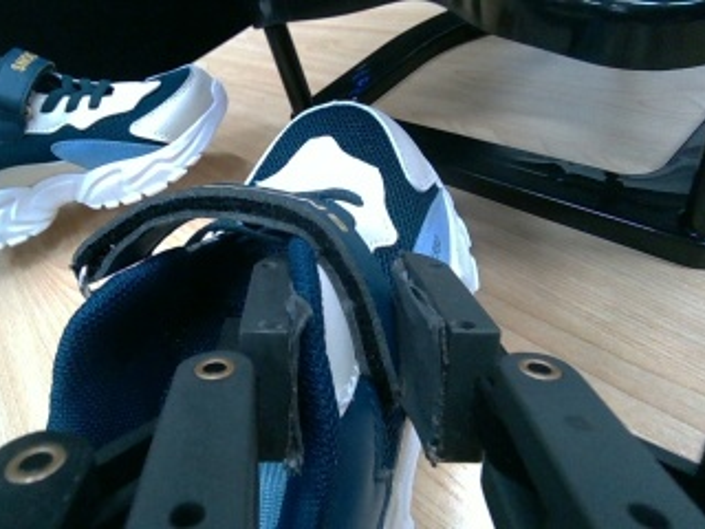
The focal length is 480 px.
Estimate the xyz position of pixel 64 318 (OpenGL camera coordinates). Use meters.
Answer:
(-0.175, -0.033, -0.275)

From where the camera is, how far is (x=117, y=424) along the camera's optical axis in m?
0.088

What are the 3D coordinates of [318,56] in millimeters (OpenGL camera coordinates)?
(-32, 192, -438)

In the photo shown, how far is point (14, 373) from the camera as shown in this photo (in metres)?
0.253

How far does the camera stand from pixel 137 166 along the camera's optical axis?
0.988 feet

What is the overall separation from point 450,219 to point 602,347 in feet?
0.251

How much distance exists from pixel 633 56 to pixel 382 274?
10.8 cm

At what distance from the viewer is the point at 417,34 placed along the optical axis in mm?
380

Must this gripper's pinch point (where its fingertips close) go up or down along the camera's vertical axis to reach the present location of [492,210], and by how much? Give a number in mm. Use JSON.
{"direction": "up", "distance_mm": 35}

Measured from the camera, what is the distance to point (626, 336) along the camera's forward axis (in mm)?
184

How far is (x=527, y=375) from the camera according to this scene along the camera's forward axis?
0.072 m

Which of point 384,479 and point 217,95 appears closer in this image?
point 384,479

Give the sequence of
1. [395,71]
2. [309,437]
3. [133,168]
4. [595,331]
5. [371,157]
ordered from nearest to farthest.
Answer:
[309,437]
[371,157]
[595,331]
[133,168]
[395,71]

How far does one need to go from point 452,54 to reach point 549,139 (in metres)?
0.135

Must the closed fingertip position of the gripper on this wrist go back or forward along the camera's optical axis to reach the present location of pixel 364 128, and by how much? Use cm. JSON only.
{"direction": "forward", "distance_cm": 6.2}

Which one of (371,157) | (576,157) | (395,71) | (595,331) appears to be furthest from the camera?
(395,71)

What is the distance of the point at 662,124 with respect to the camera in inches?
10.12

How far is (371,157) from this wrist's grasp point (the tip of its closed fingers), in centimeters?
7.0

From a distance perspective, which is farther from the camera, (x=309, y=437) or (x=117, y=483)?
(x=309, y=437)

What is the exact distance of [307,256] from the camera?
0.094 metres

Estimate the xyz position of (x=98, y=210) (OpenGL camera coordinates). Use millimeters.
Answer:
(-198, 42, -354)

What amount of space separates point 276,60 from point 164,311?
264 millimetres

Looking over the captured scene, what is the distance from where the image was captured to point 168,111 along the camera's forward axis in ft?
0.967

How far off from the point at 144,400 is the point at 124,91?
0.268 m

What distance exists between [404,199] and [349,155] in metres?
0.029

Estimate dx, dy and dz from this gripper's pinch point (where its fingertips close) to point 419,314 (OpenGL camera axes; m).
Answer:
(0.014, 0.000, 0.027)
